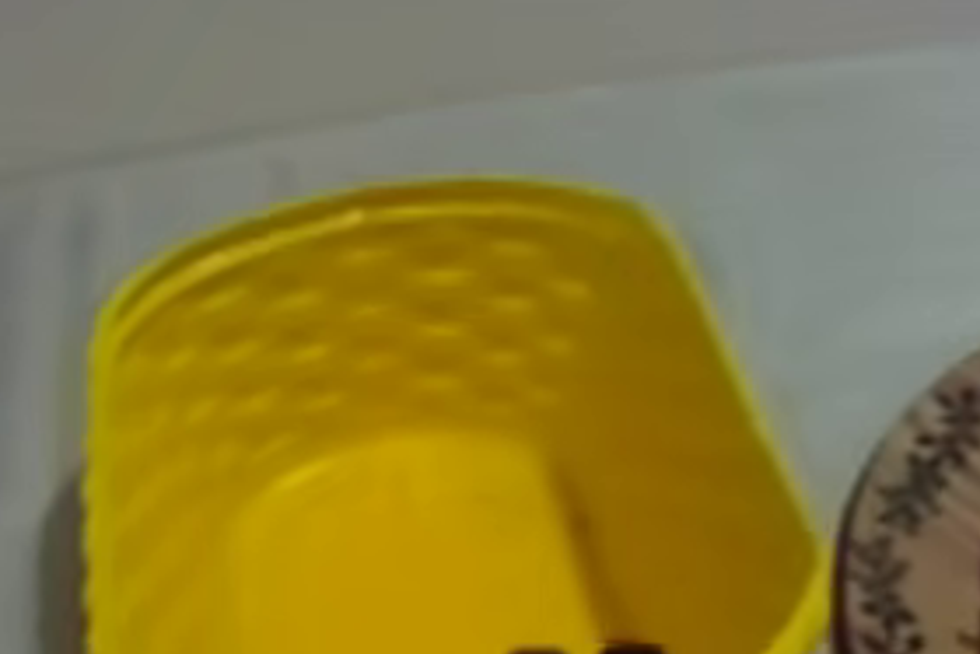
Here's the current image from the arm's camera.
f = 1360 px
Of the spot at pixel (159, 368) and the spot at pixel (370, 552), the spot at pixel (370, 552) is lower.
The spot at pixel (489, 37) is 31 mm above the work surface.
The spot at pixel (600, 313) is 63 mm above the work surface.
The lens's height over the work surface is 386 mm.
